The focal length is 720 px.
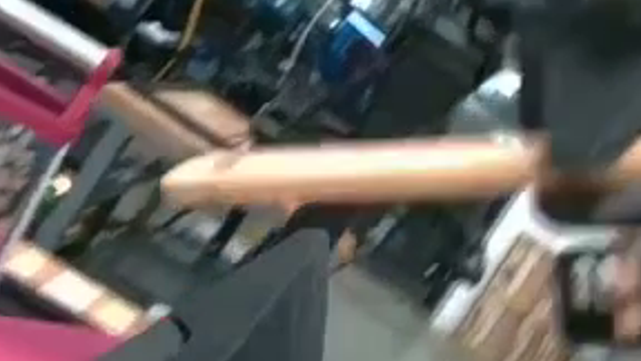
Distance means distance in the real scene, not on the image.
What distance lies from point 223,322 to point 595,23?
0.163 m

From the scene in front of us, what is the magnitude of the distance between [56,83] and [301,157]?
369 mm

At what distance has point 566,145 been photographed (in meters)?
0.169

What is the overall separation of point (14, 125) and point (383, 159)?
0.380m

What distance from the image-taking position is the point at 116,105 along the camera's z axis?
1916 millimetres

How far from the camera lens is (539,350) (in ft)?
16.165

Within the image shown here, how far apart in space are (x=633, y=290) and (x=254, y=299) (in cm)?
20.1

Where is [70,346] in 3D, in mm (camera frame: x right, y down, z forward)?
(-190, 127, 602)

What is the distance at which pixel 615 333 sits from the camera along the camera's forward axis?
0.826 feet

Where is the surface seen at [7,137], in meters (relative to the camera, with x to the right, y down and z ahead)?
(-0.205, -0.030, 0.514)

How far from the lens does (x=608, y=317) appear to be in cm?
25.2

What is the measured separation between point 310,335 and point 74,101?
1.573 ft

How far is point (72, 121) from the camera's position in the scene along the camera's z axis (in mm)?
531

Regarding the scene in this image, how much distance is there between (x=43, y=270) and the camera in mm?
798

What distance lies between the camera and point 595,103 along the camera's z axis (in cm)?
17.5

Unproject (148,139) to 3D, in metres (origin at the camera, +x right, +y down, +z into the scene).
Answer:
(-0.427, -0.108, 1.910)

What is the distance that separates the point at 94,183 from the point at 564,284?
1.879m

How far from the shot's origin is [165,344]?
0.240 feet
